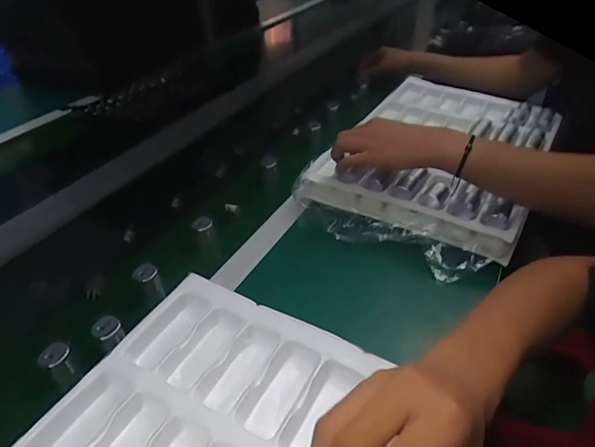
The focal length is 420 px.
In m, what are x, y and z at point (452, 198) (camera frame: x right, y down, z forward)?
(0.218, -0.035, 0.595)

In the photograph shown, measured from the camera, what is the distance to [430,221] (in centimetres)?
56.0

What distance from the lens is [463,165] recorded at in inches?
20.75

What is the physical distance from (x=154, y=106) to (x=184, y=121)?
88 mm

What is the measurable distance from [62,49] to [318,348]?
3.598ft

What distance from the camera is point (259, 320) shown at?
43.5 centimetres

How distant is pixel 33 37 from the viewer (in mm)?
1104

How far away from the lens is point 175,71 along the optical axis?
3.673 feet

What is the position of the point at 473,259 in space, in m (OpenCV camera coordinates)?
(0.222, 0.045, 0.534)

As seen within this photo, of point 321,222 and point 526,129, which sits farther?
point 526,129

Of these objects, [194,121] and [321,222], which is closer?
[321,222]

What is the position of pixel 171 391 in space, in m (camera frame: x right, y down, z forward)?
(-0.111, 0.149, 0.374)

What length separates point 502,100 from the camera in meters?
0.821

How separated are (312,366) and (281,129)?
0.601 metres

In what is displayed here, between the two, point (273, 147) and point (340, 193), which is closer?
point (340, 193)

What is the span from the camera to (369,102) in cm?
95.8

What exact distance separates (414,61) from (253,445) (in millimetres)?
1017

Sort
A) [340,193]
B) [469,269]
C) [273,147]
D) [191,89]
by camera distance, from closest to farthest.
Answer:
[469,269] → [340,193] → [273,147] → [191,89]

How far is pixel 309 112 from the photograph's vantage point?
1.008 m

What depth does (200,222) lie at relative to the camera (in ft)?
2.043

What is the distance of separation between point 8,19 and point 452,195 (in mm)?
1186

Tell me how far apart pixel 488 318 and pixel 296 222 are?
1.085ft

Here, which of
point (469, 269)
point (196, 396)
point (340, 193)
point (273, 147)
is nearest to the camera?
point (196, 396)
